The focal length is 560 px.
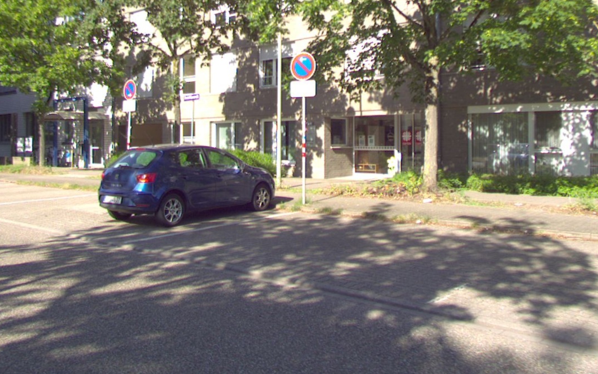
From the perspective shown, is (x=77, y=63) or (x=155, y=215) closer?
(x=155, y=215)

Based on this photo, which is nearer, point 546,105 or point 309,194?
point 309,194

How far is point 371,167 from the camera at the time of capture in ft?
76.5

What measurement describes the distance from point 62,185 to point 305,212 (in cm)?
1130

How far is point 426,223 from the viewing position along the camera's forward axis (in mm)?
10038

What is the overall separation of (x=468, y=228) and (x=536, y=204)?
299 cm

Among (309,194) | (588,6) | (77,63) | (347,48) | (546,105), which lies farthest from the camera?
(77,63)

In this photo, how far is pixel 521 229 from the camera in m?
9.06

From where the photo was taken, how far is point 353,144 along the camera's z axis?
22731mm

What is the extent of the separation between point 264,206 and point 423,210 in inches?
129

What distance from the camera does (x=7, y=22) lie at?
20.5 meters

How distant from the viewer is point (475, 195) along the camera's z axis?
13438 millimetres

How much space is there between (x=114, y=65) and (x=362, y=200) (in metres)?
21.6

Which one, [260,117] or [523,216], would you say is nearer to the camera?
[523,216]

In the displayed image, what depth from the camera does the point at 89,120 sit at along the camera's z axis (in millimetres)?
29689

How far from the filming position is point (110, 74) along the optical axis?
24.7 m

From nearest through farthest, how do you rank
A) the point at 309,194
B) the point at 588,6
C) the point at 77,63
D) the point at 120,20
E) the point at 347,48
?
the point at 588,6, the point at 347,48, the point at 309,194, the point at 120,20, the point at 77,63

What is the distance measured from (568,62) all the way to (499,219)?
10.7ft

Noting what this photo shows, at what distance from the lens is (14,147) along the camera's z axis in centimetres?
3823

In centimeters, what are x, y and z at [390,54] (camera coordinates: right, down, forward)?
(239, -338, 1445)

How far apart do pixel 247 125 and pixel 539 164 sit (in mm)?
11710

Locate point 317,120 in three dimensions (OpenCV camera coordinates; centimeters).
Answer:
(71, -251, 2134)

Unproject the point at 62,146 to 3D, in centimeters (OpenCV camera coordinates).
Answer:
(-1461, -240, 3364)
